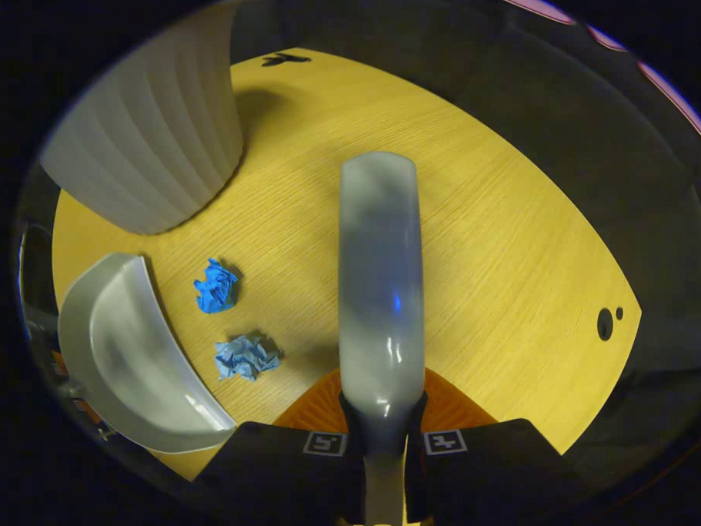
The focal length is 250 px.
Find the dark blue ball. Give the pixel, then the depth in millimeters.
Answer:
(216,286), 159 millimeters

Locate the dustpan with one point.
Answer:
[123, 363]

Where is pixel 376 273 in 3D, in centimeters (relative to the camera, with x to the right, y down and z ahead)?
(0.9, 0.4, 8.8)

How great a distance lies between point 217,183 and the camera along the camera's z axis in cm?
18.4

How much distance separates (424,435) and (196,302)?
189 millimetres

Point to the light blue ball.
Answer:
(246, 357)

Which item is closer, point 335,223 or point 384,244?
point 384,244

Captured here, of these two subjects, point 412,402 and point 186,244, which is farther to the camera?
point 186,244

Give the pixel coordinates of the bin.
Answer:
(154,139)

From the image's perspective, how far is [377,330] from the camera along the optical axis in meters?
0.085

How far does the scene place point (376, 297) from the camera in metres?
0.087

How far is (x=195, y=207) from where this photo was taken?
18.3 cm

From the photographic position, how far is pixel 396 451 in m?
0.079

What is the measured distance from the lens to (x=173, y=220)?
17.6 centimetres

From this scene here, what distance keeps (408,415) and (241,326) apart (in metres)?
0.137

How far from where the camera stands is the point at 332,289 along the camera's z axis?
0.175 meters

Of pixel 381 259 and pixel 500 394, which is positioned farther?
pixel 500 394

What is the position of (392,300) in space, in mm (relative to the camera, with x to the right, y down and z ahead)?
(15, 15, 86)

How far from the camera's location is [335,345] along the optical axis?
0.552ft

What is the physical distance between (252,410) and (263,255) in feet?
0.459

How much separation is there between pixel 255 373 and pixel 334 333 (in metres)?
0.070
